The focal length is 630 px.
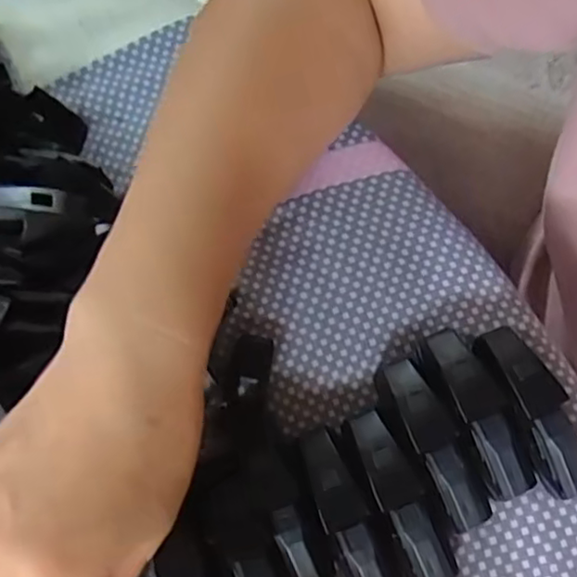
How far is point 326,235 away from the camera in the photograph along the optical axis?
296 millimetres

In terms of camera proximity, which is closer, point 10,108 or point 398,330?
point 398,330

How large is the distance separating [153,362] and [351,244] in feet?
0.394

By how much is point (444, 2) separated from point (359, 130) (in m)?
0.077

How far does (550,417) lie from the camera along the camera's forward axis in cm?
23.4

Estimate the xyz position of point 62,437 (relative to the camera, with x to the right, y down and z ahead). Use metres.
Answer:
(-0.070, 0.047, 0.200)

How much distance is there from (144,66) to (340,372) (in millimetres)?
190

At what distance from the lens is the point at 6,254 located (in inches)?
10.91

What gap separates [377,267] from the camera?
28.9cm

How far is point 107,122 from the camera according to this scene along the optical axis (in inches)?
13.26

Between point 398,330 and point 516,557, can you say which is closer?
point 516,557

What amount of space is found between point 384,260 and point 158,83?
15.1 centimetres

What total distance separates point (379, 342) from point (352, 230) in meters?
0.055

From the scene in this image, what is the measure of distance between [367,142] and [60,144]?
0.494 ft

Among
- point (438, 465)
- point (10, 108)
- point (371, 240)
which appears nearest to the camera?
point (438, 465)

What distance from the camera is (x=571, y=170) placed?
0.318m

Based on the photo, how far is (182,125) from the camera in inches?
9.95

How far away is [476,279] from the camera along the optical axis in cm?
28.2

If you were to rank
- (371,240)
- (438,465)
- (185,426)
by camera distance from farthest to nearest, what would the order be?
(371,240) → (438,465) → (185,426)

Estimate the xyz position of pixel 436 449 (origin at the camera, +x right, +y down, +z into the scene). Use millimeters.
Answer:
(58, 63, 237)

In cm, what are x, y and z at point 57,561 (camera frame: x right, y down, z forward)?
(-6.8, 8.1, 18.6)

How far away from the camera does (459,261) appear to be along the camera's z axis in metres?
0.285

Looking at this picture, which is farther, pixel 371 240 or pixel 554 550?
pixel 371 240
